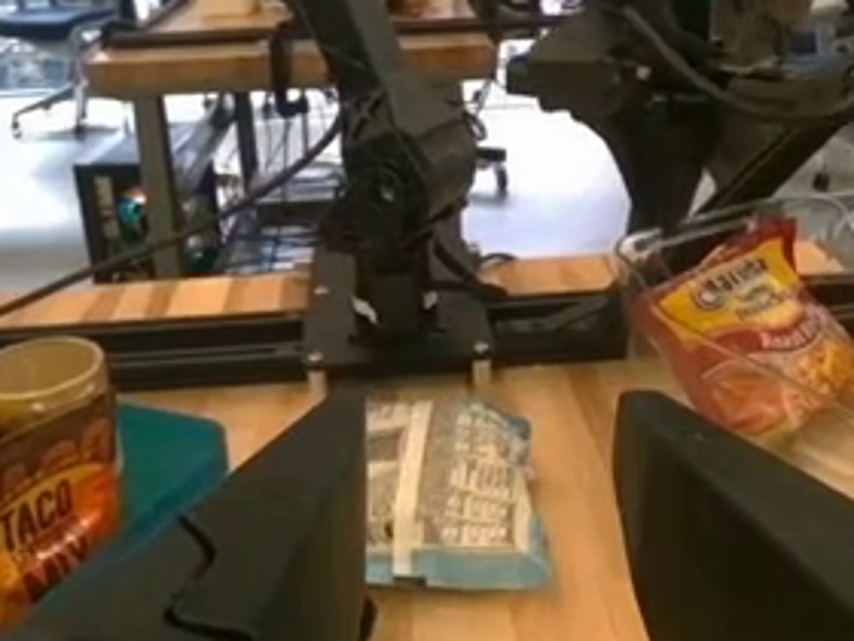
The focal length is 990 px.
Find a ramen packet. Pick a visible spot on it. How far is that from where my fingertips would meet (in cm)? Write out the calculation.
Where the fingertips would meet: pixel (506, 441), depth ~ 11.0 cm
Ramen packet: pixel (757, 349), depth ~ 51.7 cm
Ahead = object depth - fingertip depth = 51.7 - 11.0 = 40.7 cm
Right of the fingertips ~ 16.9 cm
Down from the fingertips ~ 2.3 cm
Straight-line distance = sqrt(ahead**2 + right**2 + down**2) = sqrt(40.7**2 + 16.9**2 + 2.3**2) = 44.1 cm
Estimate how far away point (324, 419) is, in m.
0.096
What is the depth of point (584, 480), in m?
0.541
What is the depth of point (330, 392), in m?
0.645
